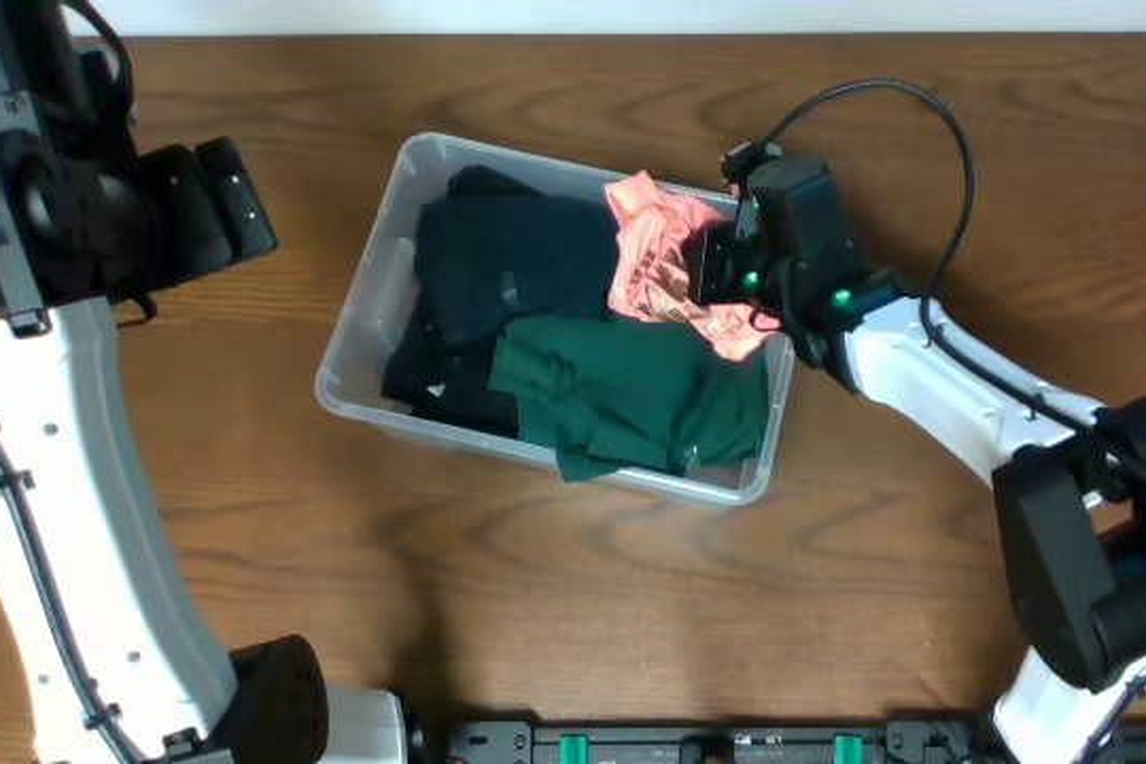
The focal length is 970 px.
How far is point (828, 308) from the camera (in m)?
0.65
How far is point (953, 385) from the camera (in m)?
0.55
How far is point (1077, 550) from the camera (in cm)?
46.5
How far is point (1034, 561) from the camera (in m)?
0.47
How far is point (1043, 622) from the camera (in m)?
0.50
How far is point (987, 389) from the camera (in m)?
0.53
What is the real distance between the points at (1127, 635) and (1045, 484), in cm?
8.7
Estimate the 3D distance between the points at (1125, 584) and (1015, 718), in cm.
21.6
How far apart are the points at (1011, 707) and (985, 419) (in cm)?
24.9
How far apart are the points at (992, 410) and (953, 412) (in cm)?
2.7
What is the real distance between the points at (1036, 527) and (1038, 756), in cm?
26.3
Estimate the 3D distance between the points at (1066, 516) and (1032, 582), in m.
0.04
